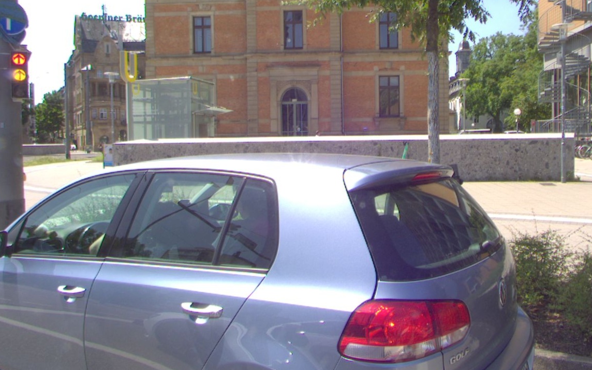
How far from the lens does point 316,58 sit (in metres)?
32.1

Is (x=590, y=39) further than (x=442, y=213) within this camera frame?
Yes

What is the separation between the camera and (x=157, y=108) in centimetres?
2511

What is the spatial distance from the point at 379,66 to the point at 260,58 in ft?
25.4

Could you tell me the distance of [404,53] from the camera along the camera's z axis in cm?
3200

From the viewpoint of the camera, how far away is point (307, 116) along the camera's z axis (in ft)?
107

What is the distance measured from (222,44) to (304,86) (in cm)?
624

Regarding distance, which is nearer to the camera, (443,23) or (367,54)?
(443,23)

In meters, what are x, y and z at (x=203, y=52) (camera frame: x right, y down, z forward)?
(-6.20, -8.56, 33.91)

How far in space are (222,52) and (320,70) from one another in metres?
6.72

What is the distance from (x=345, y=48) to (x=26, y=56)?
25.5 metres

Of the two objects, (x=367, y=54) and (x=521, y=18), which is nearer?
(x=521, y=18)

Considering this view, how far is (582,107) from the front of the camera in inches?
1142

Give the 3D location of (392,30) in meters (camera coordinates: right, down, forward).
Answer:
(0.93, -1.43, 4.78)

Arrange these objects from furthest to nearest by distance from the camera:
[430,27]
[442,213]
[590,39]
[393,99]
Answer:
1. [393,99]
2. [590,39]
3. [430,27]
4. [442,213]

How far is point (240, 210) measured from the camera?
347 centimetres

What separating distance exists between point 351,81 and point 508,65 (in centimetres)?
5348

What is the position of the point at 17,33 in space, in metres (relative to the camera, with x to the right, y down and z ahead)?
(-5.00, -2.62, 9.32)

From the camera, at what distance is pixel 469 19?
15.2 feet

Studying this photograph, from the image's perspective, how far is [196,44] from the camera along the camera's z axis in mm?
34032

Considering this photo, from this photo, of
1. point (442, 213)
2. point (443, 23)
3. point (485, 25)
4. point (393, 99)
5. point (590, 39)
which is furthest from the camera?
point (393, 99)

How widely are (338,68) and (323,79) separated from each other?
4.04 ft

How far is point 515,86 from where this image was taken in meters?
62.8
